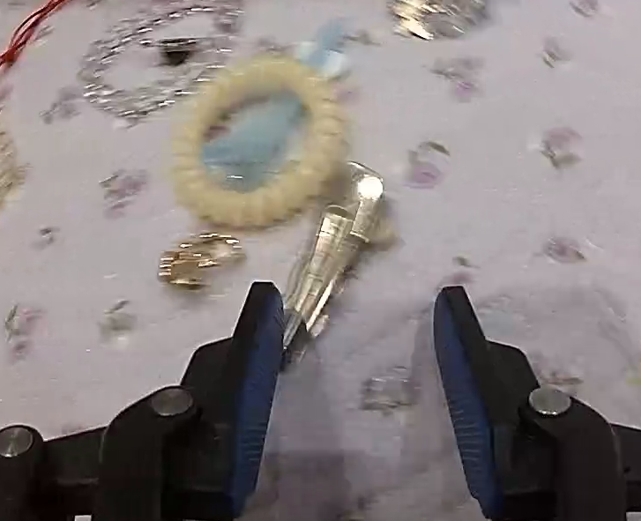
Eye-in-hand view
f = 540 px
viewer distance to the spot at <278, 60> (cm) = 17
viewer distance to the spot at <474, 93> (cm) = 16
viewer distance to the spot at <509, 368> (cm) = 9
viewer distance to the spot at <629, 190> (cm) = 13
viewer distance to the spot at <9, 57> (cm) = 20
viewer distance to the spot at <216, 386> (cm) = 9
